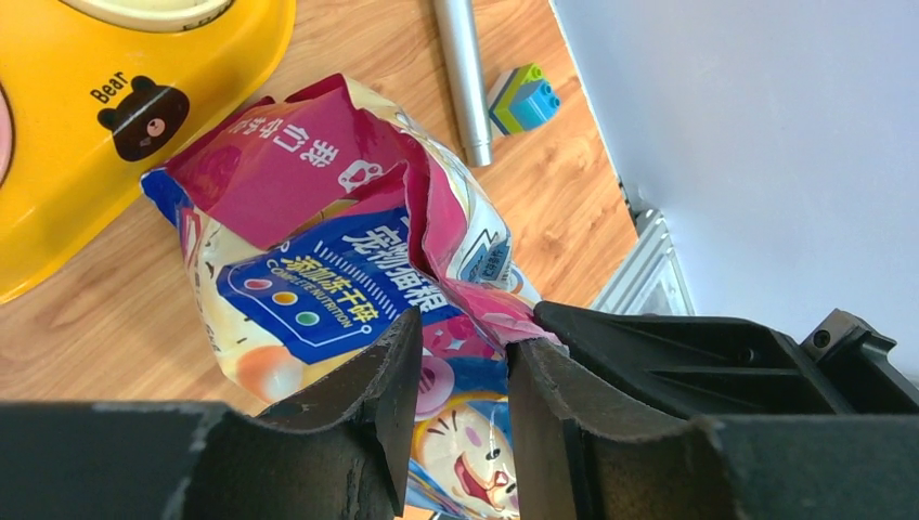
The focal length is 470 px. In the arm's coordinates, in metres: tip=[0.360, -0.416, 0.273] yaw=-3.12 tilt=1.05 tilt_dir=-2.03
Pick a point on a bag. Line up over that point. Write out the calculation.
Bag: pixel (325, 255)
Spot straight below the gripper: (339, 297)
Offset right in the image ≈ -0.010 m
Offset up in the image ≈ 0.019 m
Image right, in the arm's axes = (cos(yaw), sin(yaw)) = (cos(-3.12), sin(-3.12)) = (-1.000, -0.022)
Image up, in the arm's axes = (-sin(yaw), cos(yaw)) = (0.022, -1.000)
Move = offset right × image right + offset up × image up = -0.010 × (-1.000, -0.022) + 0.019 × (0.022, -1.000) = (0.010, -0.019) m
Goal = tip + move = (0.360, -0.416) + (0.010, -0.019) = (0.370, -0.435) m
Distance to move = √(0.010² + (-0.019)²) = 0.021 m
Lined up to begin with (within 0.02 m)? 0.021 ≥ 0.02, so no
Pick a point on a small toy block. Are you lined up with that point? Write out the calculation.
Small toy block: pixel (522, 98)
Spot straight below the gripper: (339, 297)
Offset right in the image ≈ 0.221 m
Offset up in the image ≈ 0.167 m
Image right, in the arm's axes = (cos(yaw), sin(yaw)) = (cos(-3.12), sin(-3.12)) = (-1.000, -0.022)
Image up, in the arm's axes = (-sin(yaw), cos(yaw)) = (0.022, -1.000)
Move = offset right × image right + offset up × image up = 0.221 × (-1.000, -0.022) + 0.167 × (0.022, -1.000) = (-0.217, -0.172) m
Goal = tip + move = (0.360, -0.416) + (-0.217, -0.172) = (0.143, -0.588) m
Distance to move = √((-0.217)² + (-0.172)²) = 0.277 m
Lined up (within 0.02 m)? 0.277 ≥ 0.02, so no
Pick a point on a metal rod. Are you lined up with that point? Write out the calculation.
Metal rod: pixel (464, 81)
Spot straight below the gripper: (339, 297)
Offset right in the image ≈ 0.179 m
Offset up in the image ≈ 0.182 m
Image right, in the arm's axes = (cos(yaw), sin(yaw)) = (cos(-3.12), sin(-3.12)) = (-1.000, -0.022)
Image up, in the arm's axes = (-sin(yaw), cos(yaw)) = (0.022, -1.000)
Move = offset right × image right + offset up × image up = 0.179 × (-1.000, -0.022) + 0.182 × (0.022, -1.000) = (-0.175, -0.186) m
Goal = tip + move = (0.360, -0.416) + (-0.175, -0.186) = (0.185, -0.602) m
Distance to move = √((-0.175)² + (-0.186)²) = 0.255 m
Lined up (within 0.02 m)? 0.255 ≥ 0.02, so no
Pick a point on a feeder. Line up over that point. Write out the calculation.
Feeder: pixel (65, 163)
Spot straight below the gripper: (339, 297)
Offset right in the image ≈ -0.105 m
Offset up in the image ≈ 0.067 m
Image right, in the arm's axes = (cos(yaw), sin(yaw)) = (cos(-3.12), sin(-3.12)) = (-1.000, -0.022)
Image up, in the arm's axes = (-sin(yaw), cos(yaw)) = (0.022, -1.000)
Move = offset right × image right + offset up × image up = -0.105 × (-1.000, -0.022) + 0.067 × (0.022, -1.000) = (0.106, -0.065) m
Goal = tip + move = (0.360, -0.416) + (0.106, -0.065) = (0.466, -0.481) m
Distance to move = √(0.106² + (-0.065)²) = 0.124 m
Lined up to begin with (within 0.02 m)? 0.124 ≥ 0.02, so no
